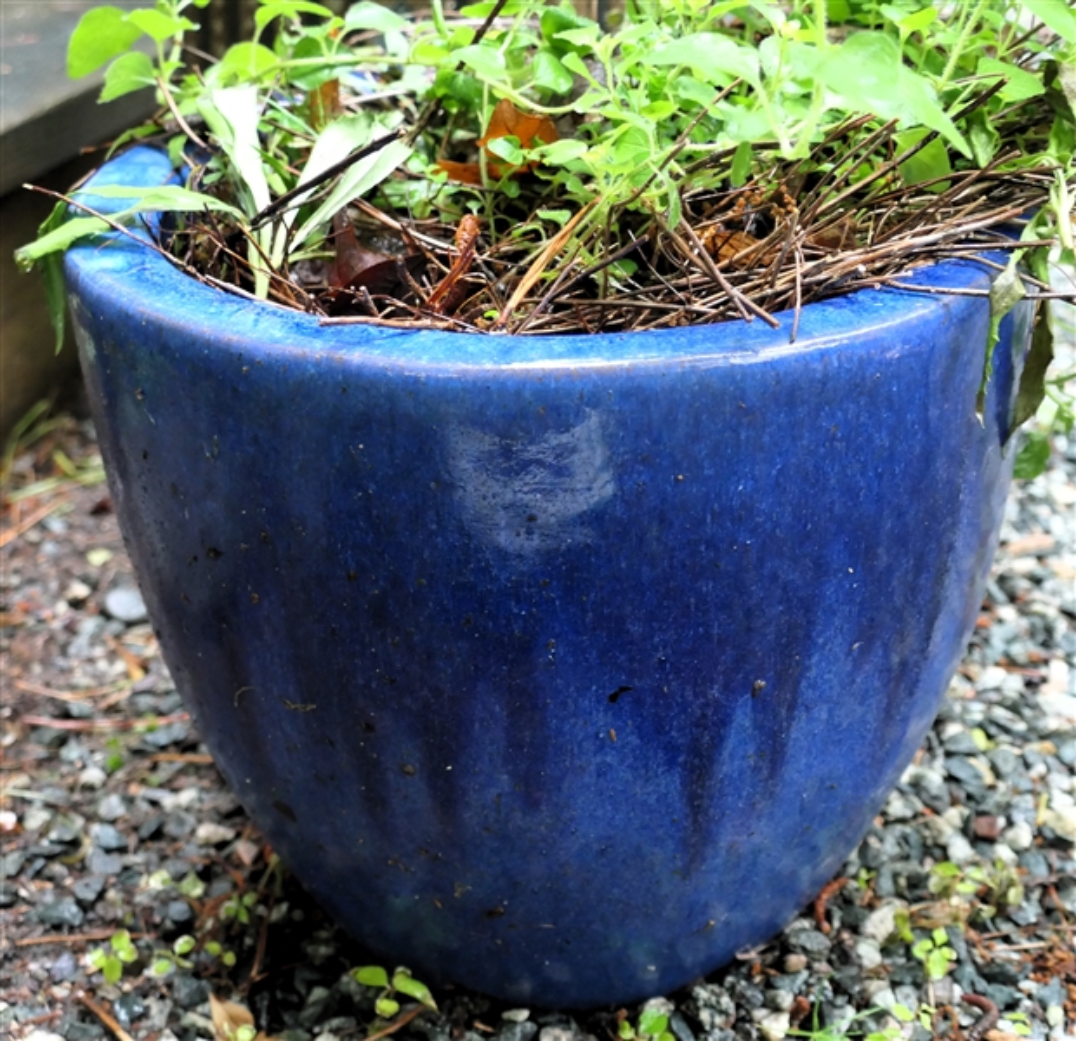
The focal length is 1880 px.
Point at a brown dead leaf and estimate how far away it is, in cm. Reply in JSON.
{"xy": [504, 129], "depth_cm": 83.5}
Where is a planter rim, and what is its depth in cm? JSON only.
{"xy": [453, 347], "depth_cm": 68.3}
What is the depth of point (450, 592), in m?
0.707
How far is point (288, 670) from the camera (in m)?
0.762
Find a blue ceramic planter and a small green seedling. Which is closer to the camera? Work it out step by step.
Blue ceramic planter: pixel (554, 601), depth ≈ 70.5 cm
Small green seedling: pixel (393, 988), depth ≈ 93.1 cm
Depths: 70.5 < 93.1
Answer: blue ceramic planter
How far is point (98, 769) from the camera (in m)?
1.136
